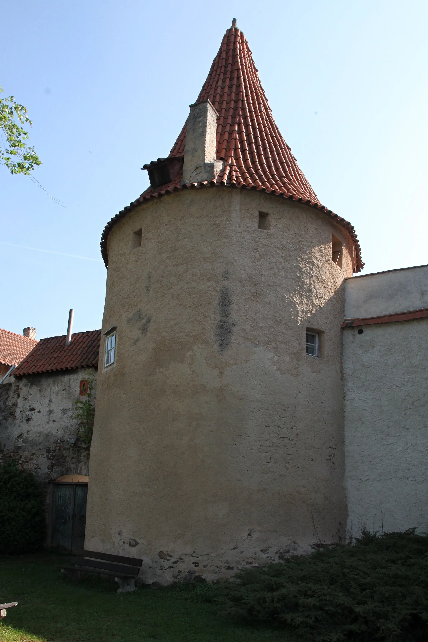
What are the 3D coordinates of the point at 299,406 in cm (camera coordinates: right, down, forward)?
(159, 159, 1132)

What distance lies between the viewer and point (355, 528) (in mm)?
11617

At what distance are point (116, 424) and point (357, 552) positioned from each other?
4876 millimetres

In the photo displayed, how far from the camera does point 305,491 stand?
1095 centimetres

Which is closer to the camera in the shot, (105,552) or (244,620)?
(244,620)

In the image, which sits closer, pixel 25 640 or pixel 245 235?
pixel 25 640

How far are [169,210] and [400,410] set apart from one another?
19.5 feet

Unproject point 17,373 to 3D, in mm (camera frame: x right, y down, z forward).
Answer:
(-5408, 1452, 16812)

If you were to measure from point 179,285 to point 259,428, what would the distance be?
3021mm

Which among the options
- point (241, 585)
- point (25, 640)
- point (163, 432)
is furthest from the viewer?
point (163, 432)

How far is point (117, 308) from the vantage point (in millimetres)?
12594

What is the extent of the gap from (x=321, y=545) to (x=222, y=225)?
6.13 meters

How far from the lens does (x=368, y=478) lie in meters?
11.7

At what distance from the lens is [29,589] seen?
1030 cm

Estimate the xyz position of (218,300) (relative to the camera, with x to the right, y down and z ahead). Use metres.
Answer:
(0.08, -0.38, 11.24)

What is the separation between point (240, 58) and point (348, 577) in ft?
40.5

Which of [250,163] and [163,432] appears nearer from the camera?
[163,432]

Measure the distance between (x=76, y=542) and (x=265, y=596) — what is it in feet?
26.6

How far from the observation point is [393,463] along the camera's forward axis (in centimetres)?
1151

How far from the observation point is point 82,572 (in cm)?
1126

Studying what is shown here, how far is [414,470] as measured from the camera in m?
11.2

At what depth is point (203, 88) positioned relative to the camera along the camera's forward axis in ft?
49.5

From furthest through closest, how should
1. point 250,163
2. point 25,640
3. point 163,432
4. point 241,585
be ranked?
point 250,163, point 163,432, point 241,585, point 25,640
